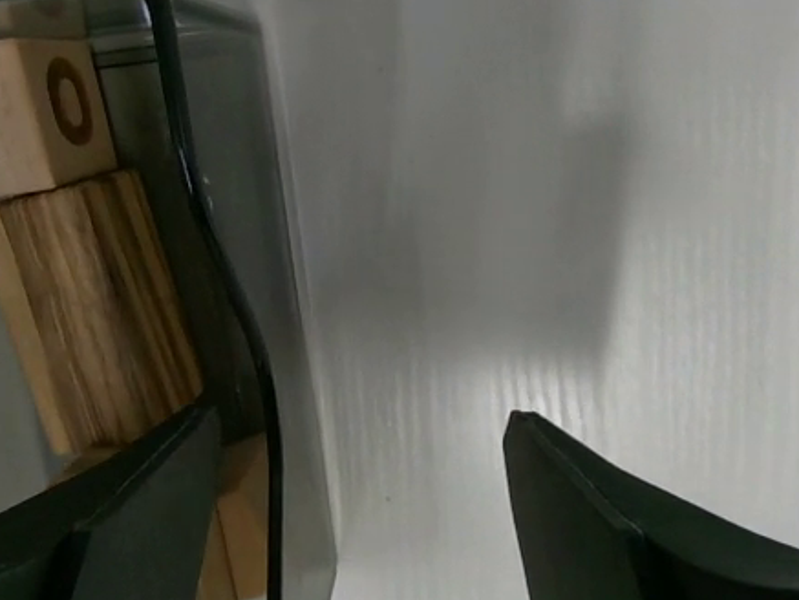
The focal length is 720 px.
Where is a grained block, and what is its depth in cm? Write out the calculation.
Location: (92, 326)
Endpoints: (11, 339), (173, 288)
Size in the image = √((173 - 11)² + (339 - 288)²) = 170 px
True size ≈ 3.7 cm
Depth = focal length · true size / size in the image = 720 · 3.7 / 170 = 15.7 cm
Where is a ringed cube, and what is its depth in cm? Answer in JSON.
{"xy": [0, 116], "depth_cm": 14.2}
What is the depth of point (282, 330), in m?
0.18
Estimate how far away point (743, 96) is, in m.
0.15
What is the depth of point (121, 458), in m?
0.11
